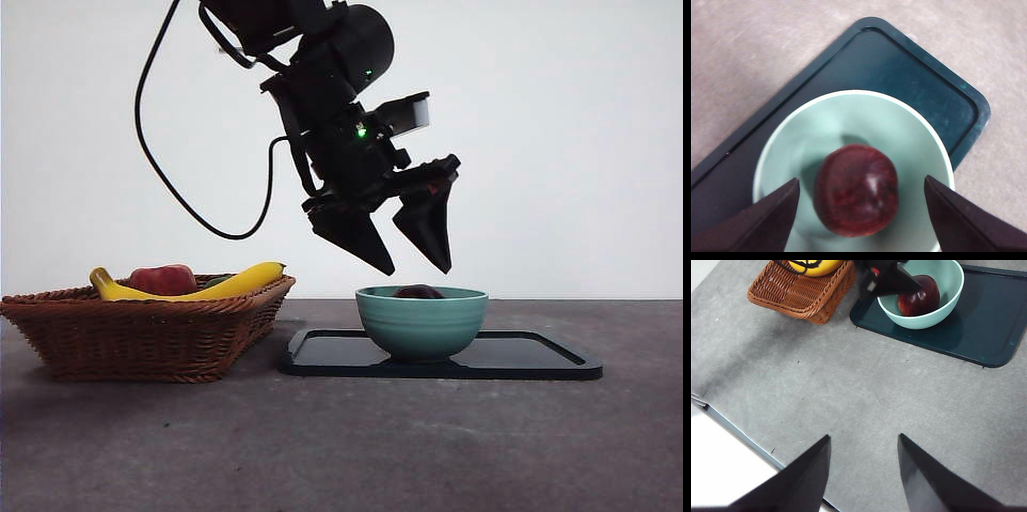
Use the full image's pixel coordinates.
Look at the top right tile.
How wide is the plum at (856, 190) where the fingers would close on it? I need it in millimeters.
58 mm
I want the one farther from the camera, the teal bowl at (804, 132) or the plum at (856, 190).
the teal bowl
